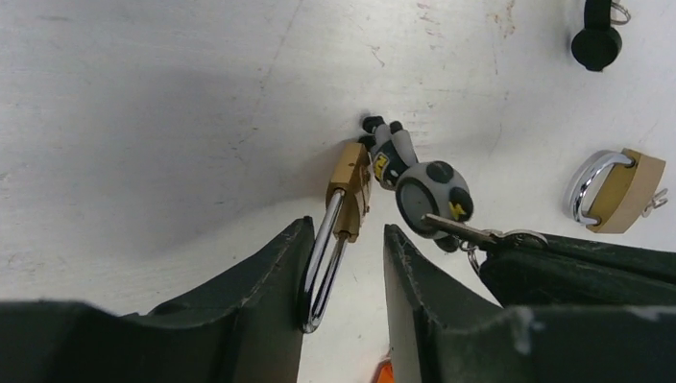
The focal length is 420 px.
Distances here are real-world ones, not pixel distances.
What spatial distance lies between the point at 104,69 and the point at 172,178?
1.53 inches

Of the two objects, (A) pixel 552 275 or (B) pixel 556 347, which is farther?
(A) pixel 552 275

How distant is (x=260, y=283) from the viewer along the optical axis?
0.300ft

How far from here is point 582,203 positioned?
27.6 centimetres

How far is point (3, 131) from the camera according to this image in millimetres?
112

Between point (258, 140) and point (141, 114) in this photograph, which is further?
point (258, 140)

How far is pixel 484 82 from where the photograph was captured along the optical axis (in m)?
0.19

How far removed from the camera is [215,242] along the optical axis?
16.0cm

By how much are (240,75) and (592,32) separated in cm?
16.9

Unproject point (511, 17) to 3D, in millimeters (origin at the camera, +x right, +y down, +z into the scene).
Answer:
(77, -77, 179)

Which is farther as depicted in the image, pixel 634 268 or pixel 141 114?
pixel 141 114

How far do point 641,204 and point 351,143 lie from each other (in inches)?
10.82

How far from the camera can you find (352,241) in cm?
15.8

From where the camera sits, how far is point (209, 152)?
142 mm

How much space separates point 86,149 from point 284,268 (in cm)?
6.8

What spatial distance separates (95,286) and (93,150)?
0.164ft

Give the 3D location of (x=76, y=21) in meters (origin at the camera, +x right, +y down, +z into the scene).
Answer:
(-0.067, -0.044, 0.108)

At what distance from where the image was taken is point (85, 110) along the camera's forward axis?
11.9cm

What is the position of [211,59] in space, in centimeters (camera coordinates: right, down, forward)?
(-3.8, -4.0, 12.8)

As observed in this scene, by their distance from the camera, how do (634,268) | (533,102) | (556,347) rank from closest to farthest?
(556,347), (634,268), (533,102)

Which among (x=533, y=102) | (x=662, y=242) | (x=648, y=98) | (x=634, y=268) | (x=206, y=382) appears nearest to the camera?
(x=206, y=382)

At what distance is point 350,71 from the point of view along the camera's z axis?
153 mm

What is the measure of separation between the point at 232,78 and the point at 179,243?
0.205 feet
